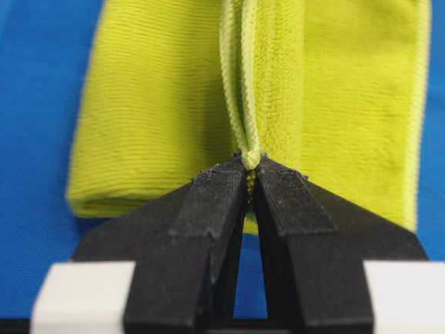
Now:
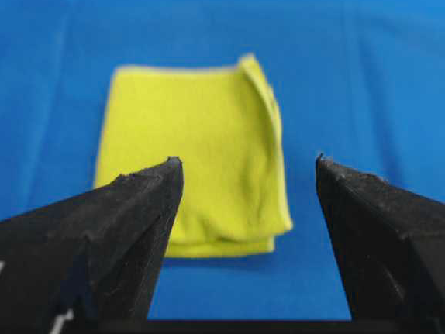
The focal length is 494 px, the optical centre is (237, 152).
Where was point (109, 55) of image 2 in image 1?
out of view
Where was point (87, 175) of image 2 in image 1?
[76, 60]
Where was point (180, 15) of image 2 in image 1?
out of view
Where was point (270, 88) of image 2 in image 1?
out of view
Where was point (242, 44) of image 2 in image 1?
out of view
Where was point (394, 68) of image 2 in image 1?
out of view
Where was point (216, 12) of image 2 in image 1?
out of view
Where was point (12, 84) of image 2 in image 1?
out of view
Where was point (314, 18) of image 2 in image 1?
out of view
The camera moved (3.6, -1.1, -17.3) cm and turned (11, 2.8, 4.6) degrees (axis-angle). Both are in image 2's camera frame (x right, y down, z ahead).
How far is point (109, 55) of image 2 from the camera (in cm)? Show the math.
Match in image 1: out of view, so can't triangulate
Estimated depth ~ 45.7 cm
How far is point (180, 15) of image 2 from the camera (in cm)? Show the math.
Match in image 1: out of view, so can't triangulate
Estimated depth ~ 47.9 cm
